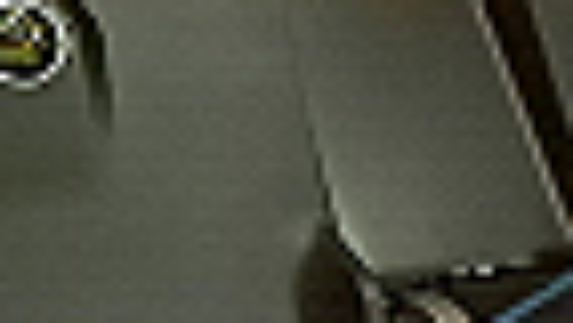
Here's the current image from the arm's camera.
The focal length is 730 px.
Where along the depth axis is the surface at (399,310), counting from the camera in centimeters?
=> 38.5 cm
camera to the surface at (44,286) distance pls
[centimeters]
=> 40.5 cm
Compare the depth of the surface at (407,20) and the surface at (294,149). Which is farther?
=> the surface at (407,20)
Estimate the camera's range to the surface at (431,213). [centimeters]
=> 51.3 cm
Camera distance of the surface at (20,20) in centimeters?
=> 43.4 cm
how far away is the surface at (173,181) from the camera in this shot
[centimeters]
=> 44.1 cm
